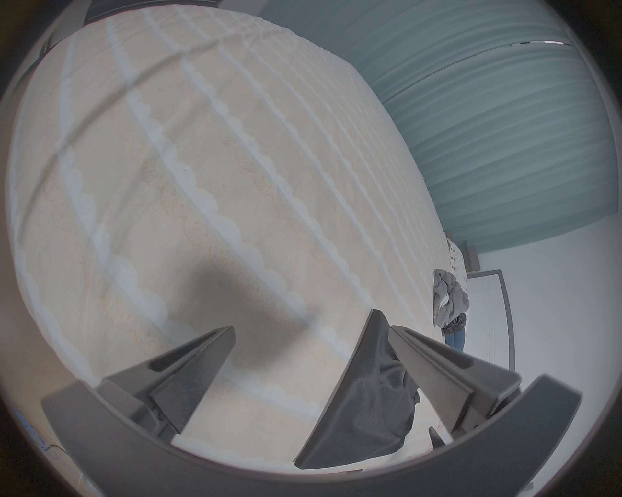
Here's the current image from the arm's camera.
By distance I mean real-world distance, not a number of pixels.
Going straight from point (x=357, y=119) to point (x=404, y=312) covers 48.3 cm.
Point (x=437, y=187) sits 117.6 cm from the camera.
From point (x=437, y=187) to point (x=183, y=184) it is 166.9 cm.
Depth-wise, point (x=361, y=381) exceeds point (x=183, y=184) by 5.6 cm.
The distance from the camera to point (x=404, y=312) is 30.7 cm.
